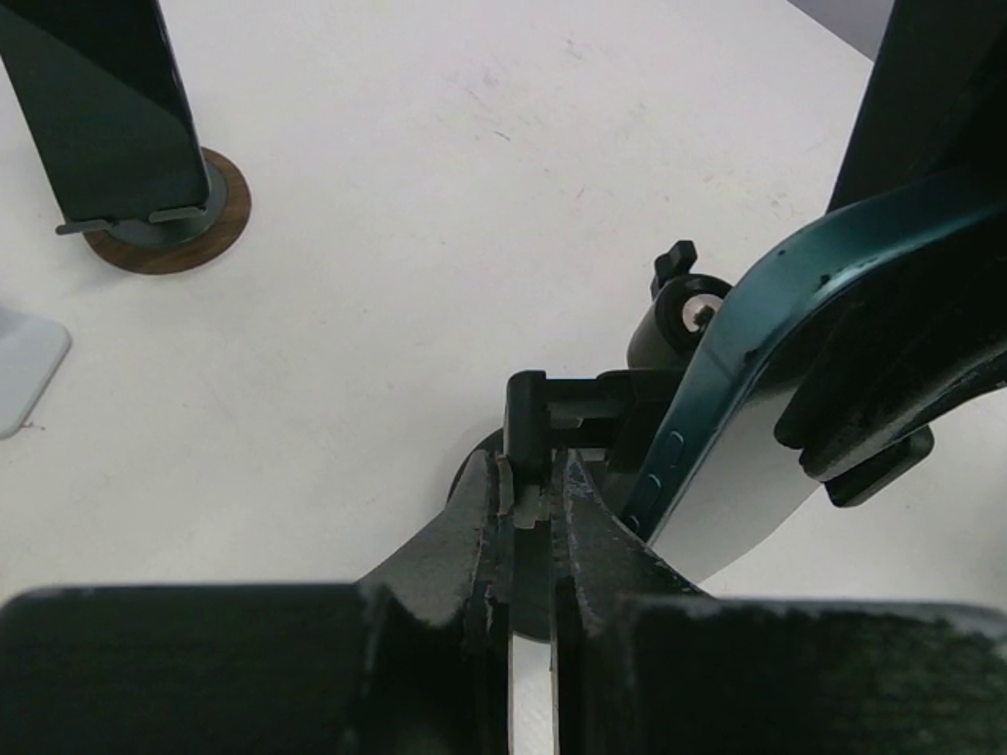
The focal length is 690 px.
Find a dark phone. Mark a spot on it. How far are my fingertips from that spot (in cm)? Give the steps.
Where the fingertips would meet: at (535, 468), depth ≈ 14.9 cm
Dark phone: at (85, 51), depth ≈ 30.8 cm
Ahead = object depth − fingertip depth = 30.8 − 14.9 = 15.9 cm
Right of the fingertips ≈ -20.7 cm
Down from the fingertips ≈ -17.0 cm
Distance = √(ahead² + right² + down²) = √(15.9² + (-20.7)² + (-17.0)²) = 31.1 cm
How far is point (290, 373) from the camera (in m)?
0.365
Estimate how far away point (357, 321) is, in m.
0.383
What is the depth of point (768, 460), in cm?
12.3
